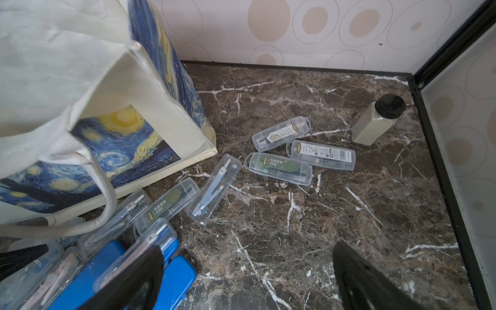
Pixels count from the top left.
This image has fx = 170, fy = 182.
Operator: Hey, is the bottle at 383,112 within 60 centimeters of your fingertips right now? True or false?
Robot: true
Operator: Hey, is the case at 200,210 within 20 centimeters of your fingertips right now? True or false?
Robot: false
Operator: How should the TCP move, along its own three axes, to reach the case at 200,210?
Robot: left: 9.1 centimeters, down: 15.1 centimeters, forward: 18.9 centimeters
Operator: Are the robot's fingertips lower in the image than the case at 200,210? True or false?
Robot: true
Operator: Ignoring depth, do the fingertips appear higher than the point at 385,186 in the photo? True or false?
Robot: false
